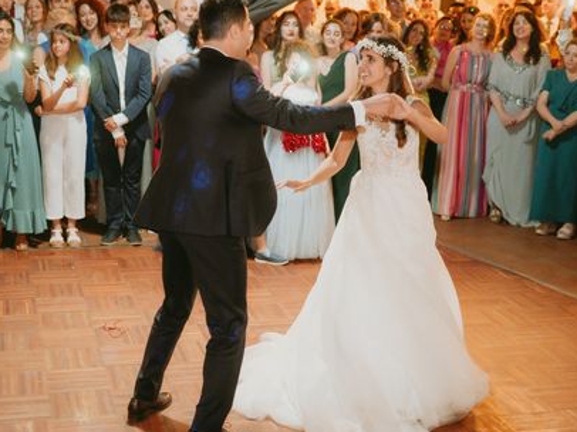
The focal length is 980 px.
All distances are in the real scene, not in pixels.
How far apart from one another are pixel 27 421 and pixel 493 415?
181 centimetres

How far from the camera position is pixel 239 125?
3.22 metres

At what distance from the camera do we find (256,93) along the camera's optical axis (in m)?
3.18

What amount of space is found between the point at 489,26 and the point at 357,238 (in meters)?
4.16

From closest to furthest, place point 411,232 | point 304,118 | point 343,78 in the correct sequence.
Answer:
point 304,118 < point 411,232 < point 343,78

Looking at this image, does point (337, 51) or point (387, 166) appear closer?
point (387, 166)

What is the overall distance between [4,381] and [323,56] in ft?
11.6

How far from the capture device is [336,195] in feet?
22.2

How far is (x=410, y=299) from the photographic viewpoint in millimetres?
3797

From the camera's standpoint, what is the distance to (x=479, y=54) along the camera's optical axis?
757 cm

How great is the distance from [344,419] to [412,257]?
71 centimetres

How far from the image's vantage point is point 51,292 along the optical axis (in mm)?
5243

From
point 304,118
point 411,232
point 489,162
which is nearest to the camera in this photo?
point 304,118

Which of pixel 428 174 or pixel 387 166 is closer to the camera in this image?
pixel 387 166

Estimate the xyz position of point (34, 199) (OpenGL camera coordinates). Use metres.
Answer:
(-1.61, 0.10, -6.15)

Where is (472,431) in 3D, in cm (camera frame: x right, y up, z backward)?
(70, -82, -374)

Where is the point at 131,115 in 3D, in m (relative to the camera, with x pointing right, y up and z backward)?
(-1.01, 0.65, -6.26)

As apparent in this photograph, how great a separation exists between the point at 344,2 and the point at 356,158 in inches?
456

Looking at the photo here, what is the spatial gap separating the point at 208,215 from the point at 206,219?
0.05 ft

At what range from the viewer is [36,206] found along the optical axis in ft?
20.2

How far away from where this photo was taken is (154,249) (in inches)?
246

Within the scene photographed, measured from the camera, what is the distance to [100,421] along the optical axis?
12.0 ft

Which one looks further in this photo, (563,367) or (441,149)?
(441,149)
